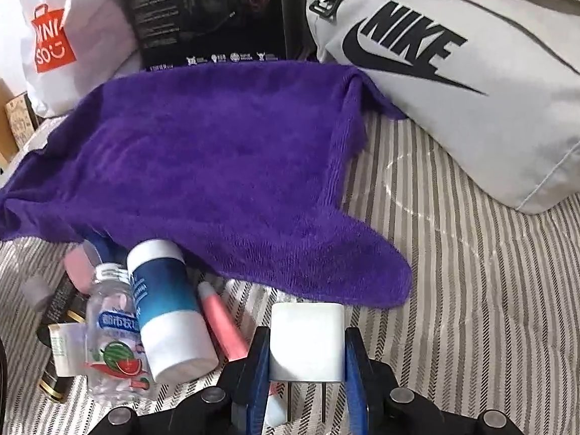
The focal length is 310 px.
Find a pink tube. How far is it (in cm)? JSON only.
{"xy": [224, 323], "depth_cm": 15.2}
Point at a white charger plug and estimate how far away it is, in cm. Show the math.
Pixel: (308, 333)
Opposite edges: (270, 341), (344, 343)
Size in pixels = √((344 - 270)² + (343 - 341)²) = 74 px
Real size ≈ 2.5 cm
Depth = focal length × real size / size in pixels = 310 × 2.5 / 74 = 10.5 cm
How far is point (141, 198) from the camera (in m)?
0.217
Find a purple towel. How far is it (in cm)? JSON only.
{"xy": [211, 167], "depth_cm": 22.8}
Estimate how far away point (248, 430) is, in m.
0.065
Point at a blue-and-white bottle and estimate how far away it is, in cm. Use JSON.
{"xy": [168, 308], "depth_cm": 13.9}
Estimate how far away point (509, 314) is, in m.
0.160
